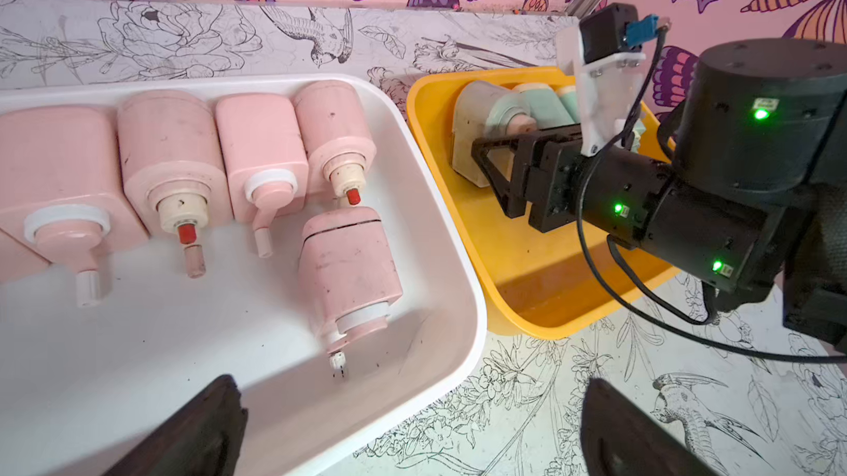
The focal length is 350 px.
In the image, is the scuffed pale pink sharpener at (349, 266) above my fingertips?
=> yes
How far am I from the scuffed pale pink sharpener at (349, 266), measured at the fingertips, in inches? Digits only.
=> 5
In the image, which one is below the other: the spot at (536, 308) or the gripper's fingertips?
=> the gripper's fingertips
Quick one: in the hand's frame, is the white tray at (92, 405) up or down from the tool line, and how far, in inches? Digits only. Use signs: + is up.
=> -4
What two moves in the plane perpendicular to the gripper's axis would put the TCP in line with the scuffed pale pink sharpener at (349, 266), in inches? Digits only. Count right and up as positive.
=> [-2, -2]
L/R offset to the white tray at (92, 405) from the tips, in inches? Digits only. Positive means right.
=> -8
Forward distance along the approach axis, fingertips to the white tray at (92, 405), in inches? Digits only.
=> 3
